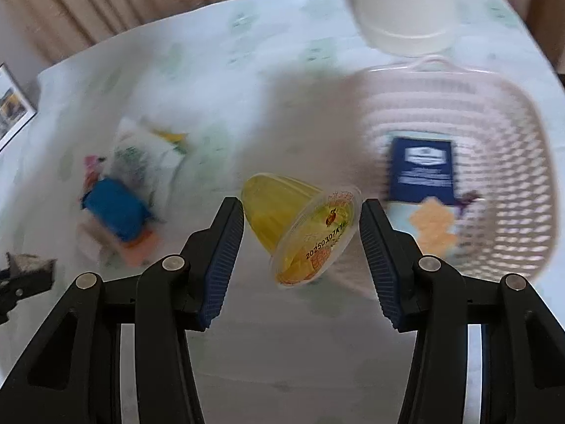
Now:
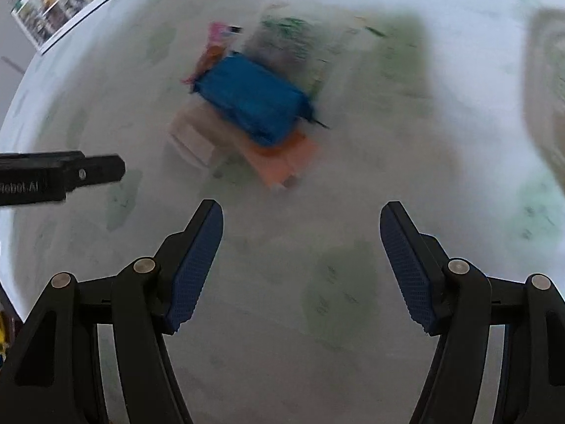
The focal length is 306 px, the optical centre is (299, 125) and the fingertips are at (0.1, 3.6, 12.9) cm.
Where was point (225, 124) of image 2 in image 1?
[105, 229]
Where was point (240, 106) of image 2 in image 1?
[108, 217]
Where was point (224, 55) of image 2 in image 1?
[99, 179]
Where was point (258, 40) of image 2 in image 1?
[116, 166]
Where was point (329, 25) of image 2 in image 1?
[155, 149]
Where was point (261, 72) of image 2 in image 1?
[118, 191]
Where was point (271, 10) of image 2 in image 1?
[122, 141]
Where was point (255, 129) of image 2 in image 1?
[118, 232]
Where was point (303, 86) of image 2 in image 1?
[143, 197]
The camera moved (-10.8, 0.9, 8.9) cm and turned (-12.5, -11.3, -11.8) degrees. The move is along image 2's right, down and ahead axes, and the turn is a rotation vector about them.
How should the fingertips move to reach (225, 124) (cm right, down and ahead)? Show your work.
In image 1: (105, 229)
Lens distortion: too large to triangulate
Depth by eye: about 23.5 cm
Right of the camera: about -5.9 cm
Down from the camera: about -0.1 cm
From the fingertips = (right, down, depth) - fingertips = (-5.9, -0.1, 23.5) - (0.1, 3.6, 12.9) = (-6.0, -3.7, 10.6) cm
Between the fingers? no
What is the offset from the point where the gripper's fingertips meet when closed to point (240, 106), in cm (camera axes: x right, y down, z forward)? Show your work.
In image 1: (108, 217)
Lens distortion: too large to triangulate
Depth by eye: about 21.1 cm
Right of the camera = (x - centre x) * depth / focal length = (240 - 299) * 21.1 / 306 = -4.1 cm
Down from the camera = (y - centre y) * depth / focal length = (106 - 125) * 21.1 / 306 = -1.3 cm
From the fingertips = (right, down, depth) - fingertips = (-4.1, -1.3, 21.1) - (0.1, 3.6, 12.9) = (-4.2, -4.9, 8.2) cm
Between the fingers? no
